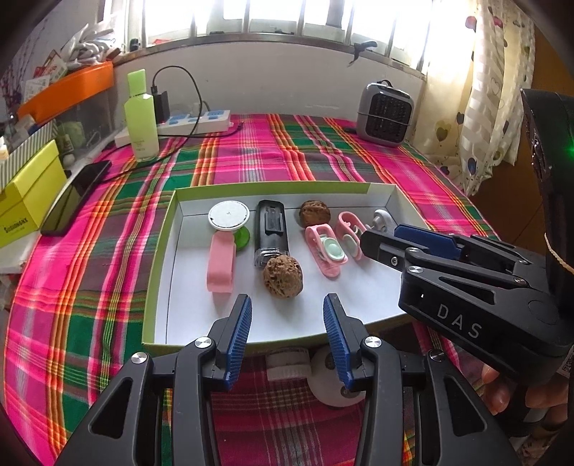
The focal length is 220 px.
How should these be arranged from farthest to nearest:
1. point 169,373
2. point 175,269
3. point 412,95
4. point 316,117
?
point 412,95, point 316,117, point 175,269, point 169,373

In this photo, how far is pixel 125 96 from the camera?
385 mm

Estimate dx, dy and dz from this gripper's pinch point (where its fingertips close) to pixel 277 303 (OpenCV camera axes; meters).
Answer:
(-0.007, 0.010, 0.032)

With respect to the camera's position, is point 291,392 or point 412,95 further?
point 412,95

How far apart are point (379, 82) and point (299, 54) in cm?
23.2

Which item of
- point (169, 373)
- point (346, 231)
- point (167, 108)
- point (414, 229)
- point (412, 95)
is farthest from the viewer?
point (412, 95)

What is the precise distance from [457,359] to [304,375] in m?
0.148

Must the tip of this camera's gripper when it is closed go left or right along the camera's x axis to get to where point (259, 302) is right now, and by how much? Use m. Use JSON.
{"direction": "left", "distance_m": 0.020}

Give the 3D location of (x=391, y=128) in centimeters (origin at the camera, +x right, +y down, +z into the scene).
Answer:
(21.9, -24.2, 38.1)

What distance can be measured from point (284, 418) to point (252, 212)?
18.7 centimetres

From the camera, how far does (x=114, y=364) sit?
0.362 feet

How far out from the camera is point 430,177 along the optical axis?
13.91 inches

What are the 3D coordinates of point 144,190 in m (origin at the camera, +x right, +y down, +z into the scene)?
(-0.186, -0.070, 0.240)

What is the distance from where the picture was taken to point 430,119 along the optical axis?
0.526 m

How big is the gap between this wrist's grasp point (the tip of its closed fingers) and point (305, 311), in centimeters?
3.7

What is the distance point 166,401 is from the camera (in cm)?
10.4

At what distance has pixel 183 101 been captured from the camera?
0.457 meters

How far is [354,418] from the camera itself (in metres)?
0.109

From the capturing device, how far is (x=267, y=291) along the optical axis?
168 millimetres

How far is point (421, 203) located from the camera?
0.281 meters

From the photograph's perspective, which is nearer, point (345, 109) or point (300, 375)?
point (300, 375)

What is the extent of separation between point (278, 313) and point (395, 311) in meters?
0.098

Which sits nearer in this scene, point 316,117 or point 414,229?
point 414,229

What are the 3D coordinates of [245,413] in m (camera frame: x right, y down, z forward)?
(-0.027, 0.108, 0.109)

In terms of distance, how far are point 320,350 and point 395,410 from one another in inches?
3.58

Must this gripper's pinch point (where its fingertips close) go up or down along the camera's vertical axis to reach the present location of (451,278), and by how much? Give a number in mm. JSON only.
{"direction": "up", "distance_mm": 21}

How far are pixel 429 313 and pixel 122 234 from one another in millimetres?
265
